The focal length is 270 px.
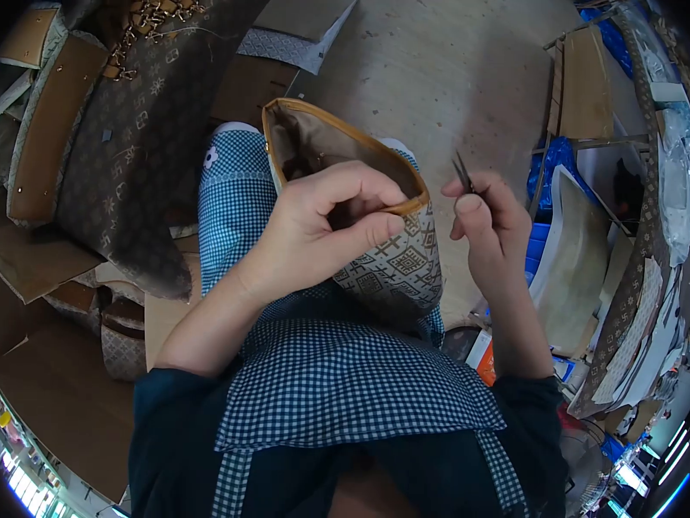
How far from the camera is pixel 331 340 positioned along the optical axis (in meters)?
0.275

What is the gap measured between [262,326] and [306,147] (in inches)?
10.10

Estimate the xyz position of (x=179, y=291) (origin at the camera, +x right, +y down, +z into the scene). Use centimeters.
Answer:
(-30.2, 5.9, 41.2)

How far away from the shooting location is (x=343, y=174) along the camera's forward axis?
0.160m

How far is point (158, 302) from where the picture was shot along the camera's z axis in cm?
44.1

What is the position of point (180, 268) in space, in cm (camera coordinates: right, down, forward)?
(-29.0, 1.7, 40.2)

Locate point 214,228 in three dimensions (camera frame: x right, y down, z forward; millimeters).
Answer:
(-212, -49, 392)

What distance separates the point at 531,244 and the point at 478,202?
0.943m

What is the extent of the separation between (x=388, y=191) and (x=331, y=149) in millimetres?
203

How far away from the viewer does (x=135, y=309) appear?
72.2 cm

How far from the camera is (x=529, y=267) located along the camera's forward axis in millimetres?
878

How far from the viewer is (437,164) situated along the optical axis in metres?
1.035

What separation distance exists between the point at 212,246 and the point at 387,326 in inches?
12.13

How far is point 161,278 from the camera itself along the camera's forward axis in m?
0.360

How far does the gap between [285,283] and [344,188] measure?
0.263ft

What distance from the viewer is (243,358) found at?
285 mm

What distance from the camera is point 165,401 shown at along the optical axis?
18.5 cm
